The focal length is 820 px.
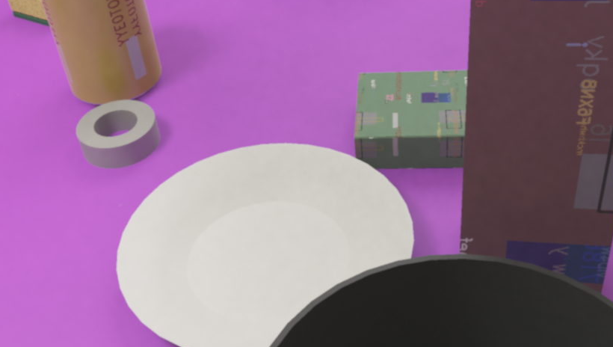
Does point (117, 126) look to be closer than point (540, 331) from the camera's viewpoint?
No

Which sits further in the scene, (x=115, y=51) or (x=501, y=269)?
(x=115, y=51)

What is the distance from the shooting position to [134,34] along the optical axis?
0.62m

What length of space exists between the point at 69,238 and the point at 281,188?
0.14 meters

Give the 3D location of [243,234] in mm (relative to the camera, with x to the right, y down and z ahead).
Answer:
(-40, 38, 518)

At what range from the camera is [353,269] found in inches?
19.06

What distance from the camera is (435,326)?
0.39 metres

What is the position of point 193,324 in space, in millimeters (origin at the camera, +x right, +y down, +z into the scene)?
(-62, 84, 455)

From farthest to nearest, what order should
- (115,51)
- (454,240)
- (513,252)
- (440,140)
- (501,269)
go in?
(115,51) > (440,140) > (454,240) > (513,252) > (501,269)

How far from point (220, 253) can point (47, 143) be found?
0.631 feet

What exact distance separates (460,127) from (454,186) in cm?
3.9

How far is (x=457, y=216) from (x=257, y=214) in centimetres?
12.7

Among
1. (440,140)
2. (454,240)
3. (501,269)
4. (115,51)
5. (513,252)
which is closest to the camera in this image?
(501,269)

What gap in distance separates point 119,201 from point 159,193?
0.146 feet

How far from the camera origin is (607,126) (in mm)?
361

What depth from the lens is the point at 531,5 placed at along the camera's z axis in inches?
12.97

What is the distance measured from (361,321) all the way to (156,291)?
0.15 metres

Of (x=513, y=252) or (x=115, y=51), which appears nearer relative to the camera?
(x=513, y=252)

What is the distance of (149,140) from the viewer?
0.59 m

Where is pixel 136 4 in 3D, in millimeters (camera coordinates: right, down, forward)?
(-126, -125, 611)

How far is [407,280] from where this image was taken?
0.37 meters

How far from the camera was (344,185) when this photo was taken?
52.9cm

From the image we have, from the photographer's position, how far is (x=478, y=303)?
0.38m
